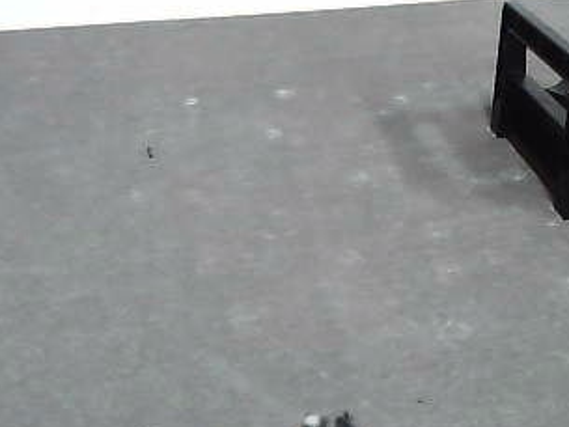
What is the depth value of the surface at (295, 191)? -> In camera coordinates, the surface at (295, 191) has a depth of 0.464 metres.
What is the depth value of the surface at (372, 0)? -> In camera coordinates, the surface at (372, 0) has a depth of 0.780 metres.
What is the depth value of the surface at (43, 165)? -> In camera coordinates, the surface at (43, 165) has a depth of 0.504 metres.
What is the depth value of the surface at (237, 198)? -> In camera coordinates, the surface at (237, 198) has a depth of 0.460 metres.
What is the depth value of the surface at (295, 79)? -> In camera coordinates, the surface at (295, 79) has a depth of 0.619 metres.
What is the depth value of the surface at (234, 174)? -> In camera coordinates, the surface at (234, 174) has a depth of 0.485 metres.
